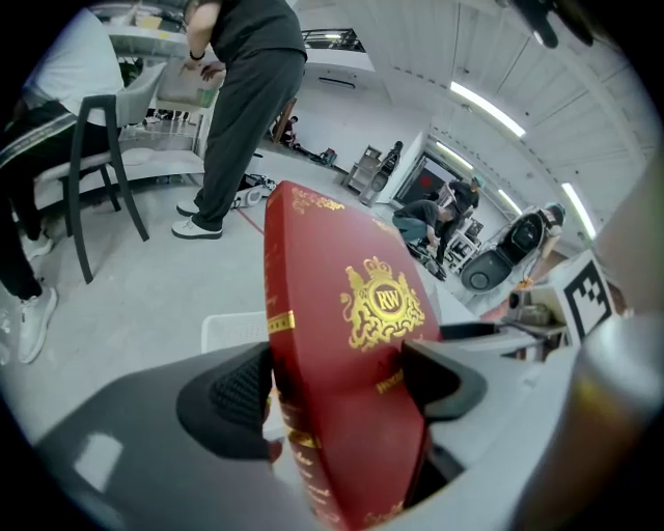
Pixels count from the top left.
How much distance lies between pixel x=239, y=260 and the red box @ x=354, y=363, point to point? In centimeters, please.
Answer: 76.5 cm.
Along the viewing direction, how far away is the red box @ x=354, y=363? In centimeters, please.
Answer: 8.5 cm.
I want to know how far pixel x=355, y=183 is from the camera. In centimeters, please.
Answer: 380.6 cm.
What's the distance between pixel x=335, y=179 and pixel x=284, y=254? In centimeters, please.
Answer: 396.6 cm.
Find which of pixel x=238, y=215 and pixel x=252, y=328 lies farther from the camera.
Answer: Pixel x=238, y=215.
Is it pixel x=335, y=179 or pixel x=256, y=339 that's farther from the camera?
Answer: Pixel x=335, y=179.
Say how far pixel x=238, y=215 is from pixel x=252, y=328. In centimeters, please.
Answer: 86.0 cm.
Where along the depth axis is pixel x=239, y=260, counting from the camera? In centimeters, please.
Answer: 68.0 cm.
